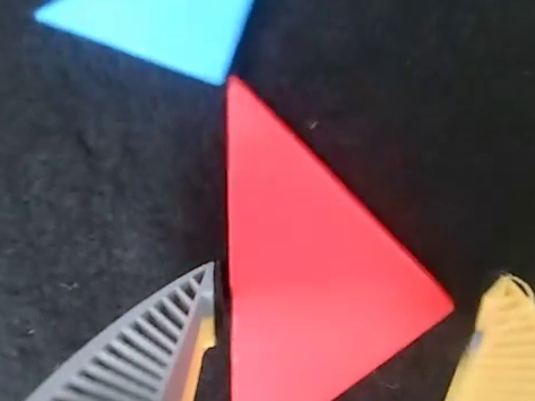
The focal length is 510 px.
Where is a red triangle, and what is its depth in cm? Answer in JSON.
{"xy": [331, 297], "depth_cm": 11.1}
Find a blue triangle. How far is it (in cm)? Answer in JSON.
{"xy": [171, 7], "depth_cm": 8.5}
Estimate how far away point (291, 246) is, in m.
0.107
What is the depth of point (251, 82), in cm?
9.7
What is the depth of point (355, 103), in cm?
9.8
